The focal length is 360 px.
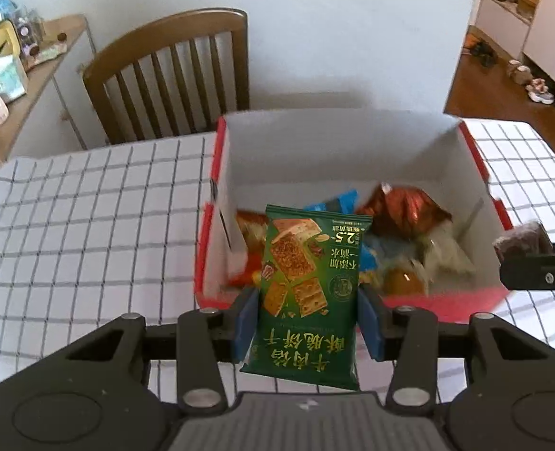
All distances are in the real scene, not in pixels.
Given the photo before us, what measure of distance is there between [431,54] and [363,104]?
327 mm

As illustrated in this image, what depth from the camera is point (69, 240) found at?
1.336 feet

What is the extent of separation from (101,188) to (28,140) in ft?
0.969

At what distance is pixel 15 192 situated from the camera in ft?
1.514

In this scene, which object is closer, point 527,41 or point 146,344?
point 146,344

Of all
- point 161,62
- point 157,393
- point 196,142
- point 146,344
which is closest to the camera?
point 146,344

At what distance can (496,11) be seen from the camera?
198.1cm

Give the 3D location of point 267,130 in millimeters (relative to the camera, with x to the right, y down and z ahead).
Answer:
(-12, -103, 382)

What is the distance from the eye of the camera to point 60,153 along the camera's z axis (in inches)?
27.98

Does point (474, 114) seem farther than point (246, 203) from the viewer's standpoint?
Yes

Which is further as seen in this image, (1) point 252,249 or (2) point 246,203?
(2) point 246,203

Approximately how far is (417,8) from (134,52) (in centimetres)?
87.1

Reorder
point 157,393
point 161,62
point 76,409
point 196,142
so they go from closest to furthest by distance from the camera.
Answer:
point 76,409, point 157,393, point 196,142, point 161,62

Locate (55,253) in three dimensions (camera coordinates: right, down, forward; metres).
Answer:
(-0.288, 0.039, 0.396)

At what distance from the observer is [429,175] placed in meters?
0.434

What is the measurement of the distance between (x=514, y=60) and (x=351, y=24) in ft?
6.112

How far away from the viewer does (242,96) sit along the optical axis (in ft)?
3.262

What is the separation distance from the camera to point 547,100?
1.757 meters

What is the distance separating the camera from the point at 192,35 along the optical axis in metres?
0.789

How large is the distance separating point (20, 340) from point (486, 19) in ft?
10.465

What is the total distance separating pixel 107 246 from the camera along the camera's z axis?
40.3 centimetres

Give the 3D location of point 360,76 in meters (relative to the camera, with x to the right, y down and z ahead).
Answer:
(0.288, -0.525, 1.160)

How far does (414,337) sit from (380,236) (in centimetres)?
28.5
